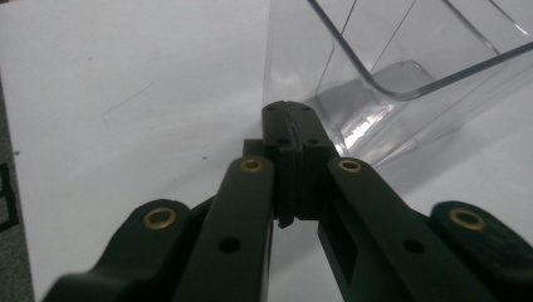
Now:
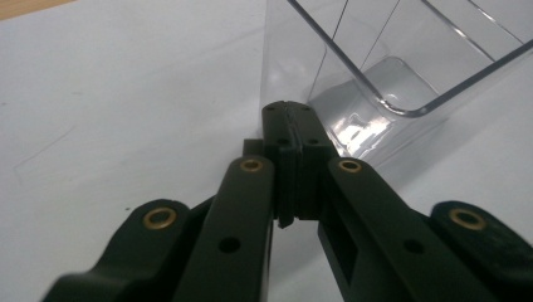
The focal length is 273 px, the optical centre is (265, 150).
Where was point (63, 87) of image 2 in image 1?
[143, 45]
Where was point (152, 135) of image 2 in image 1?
[226, 92]
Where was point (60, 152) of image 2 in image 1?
[143, 102]
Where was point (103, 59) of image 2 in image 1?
[178, 23]
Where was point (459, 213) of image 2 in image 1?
on the gripper
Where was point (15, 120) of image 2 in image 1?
[103, 71]
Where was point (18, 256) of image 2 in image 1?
[112, 188]
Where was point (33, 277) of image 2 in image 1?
[126, 207]
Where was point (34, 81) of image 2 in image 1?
[117, 38]
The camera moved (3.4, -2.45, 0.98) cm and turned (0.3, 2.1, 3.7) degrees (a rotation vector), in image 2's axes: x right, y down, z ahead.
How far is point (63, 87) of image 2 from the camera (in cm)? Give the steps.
In image 1: (143, 45)
Lens distortion: small
Corrected for the turn = (143, 45) rotated by (-0.3, -2.1, -3.7) degrees = (124, 53)
Shift in x = 124 - 63 = 61 px
Pixels from centre = 124 - 265 = -141 px
Depth = (focal length * move right - pixels from centre * move ahead) / shift = (273 * 3.4 - (-141) * 0.98) / 61 = (928.2 - (-138.18)) / 61 = 1066.38 / 61 = 17.5 cm
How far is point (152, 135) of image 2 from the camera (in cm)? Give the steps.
In image 1: (226, 92)
Lens distortion: small
Corrected for the turn = (226, 92) rotated by (-0.3, -2.1, -3.7) degrees = (212, 96)
Shift in x = 212 - 152 = 60 px
Pixels from centre = 212 - 265 = -53 px
Depth = (focal length * move right - pixels from centre * move ahead) / shift = (273 * 3.4 - (-53) * 0.98) / 60 = (928.2 - (-51.94)) / 60 = 980.14 / 60 = 16.3 cm
